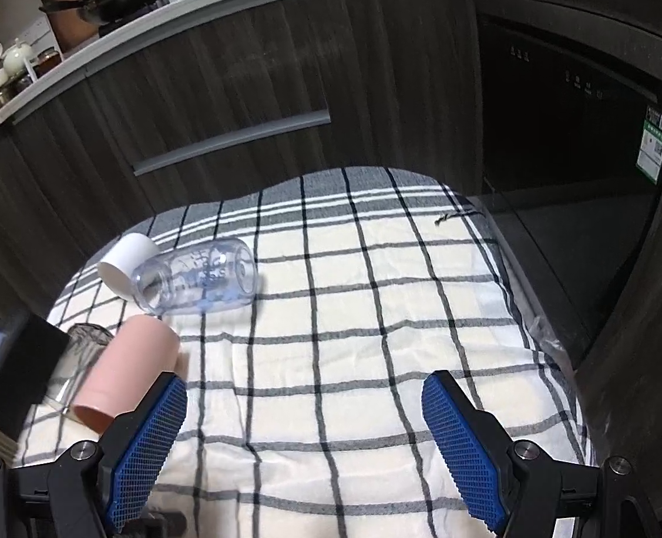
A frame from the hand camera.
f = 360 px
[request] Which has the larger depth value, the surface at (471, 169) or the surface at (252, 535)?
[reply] the surface at (471, 169)
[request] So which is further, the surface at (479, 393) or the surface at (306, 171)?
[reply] the surface at (306, 171)
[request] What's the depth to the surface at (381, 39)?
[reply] 728 mm
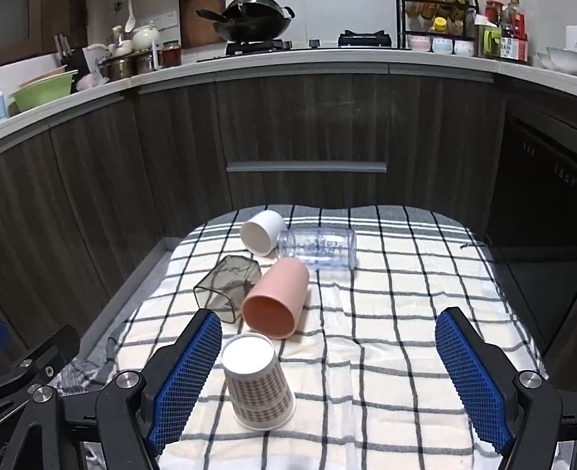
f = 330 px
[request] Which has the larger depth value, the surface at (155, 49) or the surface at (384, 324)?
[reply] the surface at (155, 49)
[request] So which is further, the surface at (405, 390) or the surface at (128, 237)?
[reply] the surface at (128, 237)
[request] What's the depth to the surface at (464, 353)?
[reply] 85 mm
